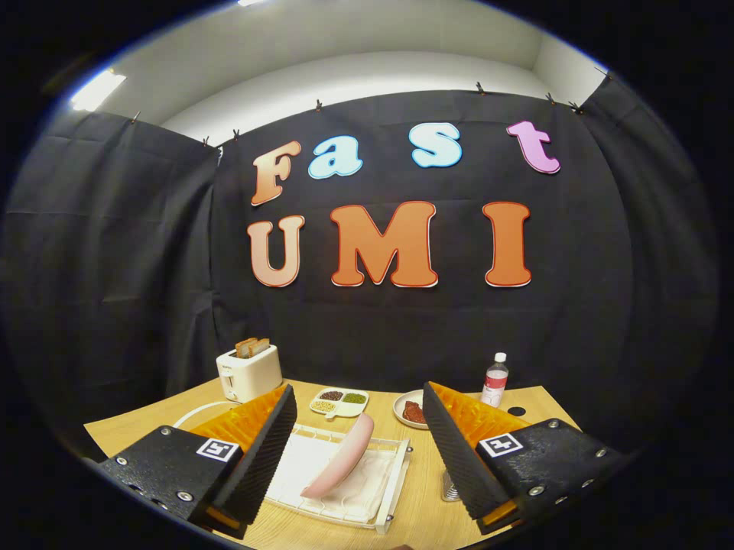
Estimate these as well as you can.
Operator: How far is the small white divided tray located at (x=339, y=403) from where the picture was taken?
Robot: About 0.583 meters
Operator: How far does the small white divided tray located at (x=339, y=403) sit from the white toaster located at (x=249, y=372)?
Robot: About 0.258 meters
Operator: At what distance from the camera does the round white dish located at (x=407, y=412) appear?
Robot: About 0.528 meters
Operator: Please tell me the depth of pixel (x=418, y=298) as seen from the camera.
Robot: About 0.743 meters
